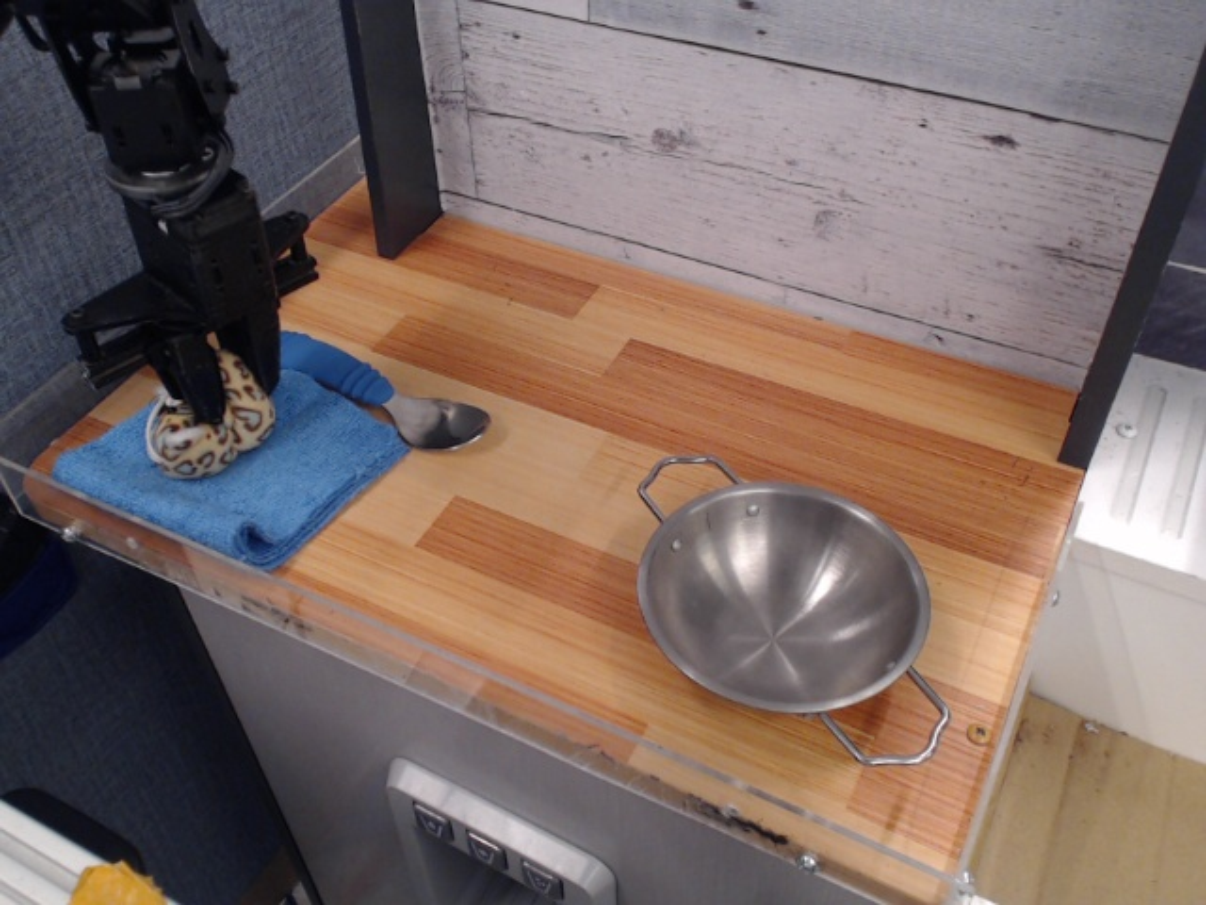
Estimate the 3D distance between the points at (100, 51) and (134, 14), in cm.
7.5
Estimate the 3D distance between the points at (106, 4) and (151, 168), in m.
0.076
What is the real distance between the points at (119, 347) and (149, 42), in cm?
11.0
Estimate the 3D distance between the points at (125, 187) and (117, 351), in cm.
6.5
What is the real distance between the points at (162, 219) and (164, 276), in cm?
3.2
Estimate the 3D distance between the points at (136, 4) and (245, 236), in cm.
8.8
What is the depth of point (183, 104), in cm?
38.8
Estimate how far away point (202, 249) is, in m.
0.394
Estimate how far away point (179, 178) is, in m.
0.395
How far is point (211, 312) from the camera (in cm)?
41.0
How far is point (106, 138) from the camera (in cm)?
38.8
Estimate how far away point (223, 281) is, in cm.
40.7
